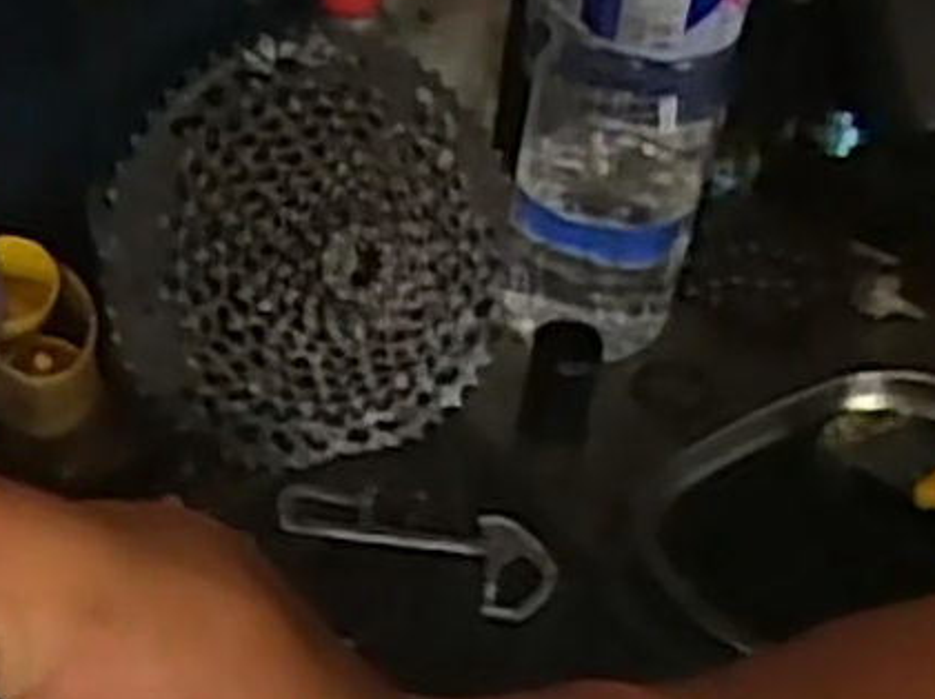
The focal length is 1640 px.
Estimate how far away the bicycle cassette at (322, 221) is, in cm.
73.5
